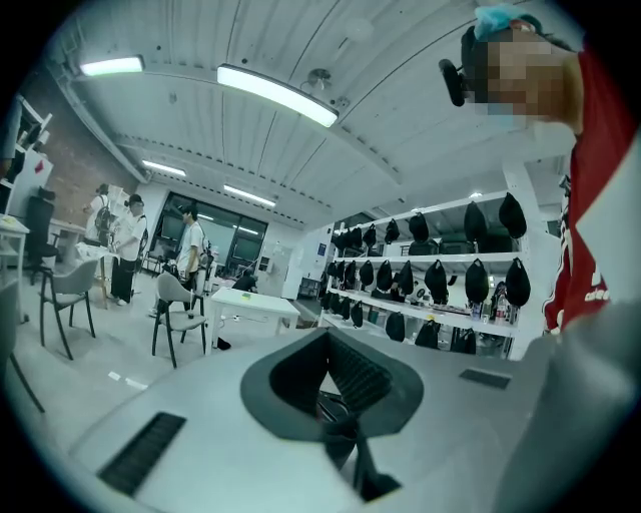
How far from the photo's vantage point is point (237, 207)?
417.9cm

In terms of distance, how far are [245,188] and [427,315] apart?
4.29 metres

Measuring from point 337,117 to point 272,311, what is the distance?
1881 millimetres

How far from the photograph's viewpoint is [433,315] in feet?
2.91

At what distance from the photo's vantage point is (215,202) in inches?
152.78

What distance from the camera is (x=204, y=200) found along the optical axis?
3.73 meters

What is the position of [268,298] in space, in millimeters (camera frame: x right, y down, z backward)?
(-653, 519, -1708)

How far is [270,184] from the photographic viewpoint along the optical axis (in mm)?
3033

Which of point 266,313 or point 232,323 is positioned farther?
point 232,323

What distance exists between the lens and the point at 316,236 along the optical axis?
4909 millimetres

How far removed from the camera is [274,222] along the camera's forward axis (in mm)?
4463

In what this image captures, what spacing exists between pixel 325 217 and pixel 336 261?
217.3cm

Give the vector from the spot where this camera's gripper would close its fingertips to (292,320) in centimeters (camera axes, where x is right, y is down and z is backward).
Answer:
(-30.7, 58.7, -128.1)

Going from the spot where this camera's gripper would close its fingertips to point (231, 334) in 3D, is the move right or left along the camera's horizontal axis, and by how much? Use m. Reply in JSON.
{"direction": "left", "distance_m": 1.370}

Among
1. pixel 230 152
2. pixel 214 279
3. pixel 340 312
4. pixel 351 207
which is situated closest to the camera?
pixel 340 312

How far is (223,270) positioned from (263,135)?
3.83 m

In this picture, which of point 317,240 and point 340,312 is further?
point 317,240

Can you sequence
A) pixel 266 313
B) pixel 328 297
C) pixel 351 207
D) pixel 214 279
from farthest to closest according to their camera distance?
pixel 214 279 → pixel 351 207 → pixel 328 297 → pixel 266 313

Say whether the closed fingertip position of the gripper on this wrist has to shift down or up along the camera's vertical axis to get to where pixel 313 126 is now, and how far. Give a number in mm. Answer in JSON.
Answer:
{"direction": "up", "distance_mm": 1486}

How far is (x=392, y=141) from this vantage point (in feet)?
5.10

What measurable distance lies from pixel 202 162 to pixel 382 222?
3.56 metres

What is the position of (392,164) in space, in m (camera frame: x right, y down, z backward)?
(1.010, -1.329, -1.933)

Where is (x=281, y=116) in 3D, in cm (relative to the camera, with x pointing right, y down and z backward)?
(-52.7, -174.6, -148.1)

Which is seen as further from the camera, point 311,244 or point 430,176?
point 311,244

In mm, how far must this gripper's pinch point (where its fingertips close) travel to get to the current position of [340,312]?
1707

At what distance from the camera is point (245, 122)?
157.8cm

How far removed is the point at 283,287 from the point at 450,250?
4.24m
